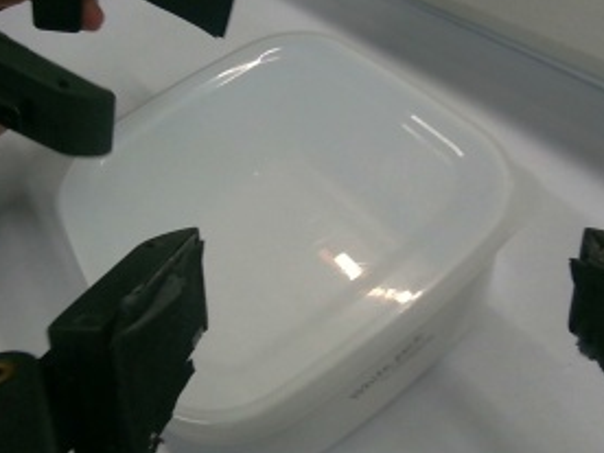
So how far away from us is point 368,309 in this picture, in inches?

6.8 in

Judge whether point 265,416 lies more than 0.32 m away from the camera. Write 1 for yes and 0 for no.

0

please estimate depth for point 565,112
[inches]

8.1 in

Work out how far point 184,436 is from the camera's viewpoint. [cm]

16.6 cm

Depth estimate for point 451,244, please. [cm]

17.7 cm

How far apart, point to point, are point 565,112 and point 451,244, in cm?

9.0 cm

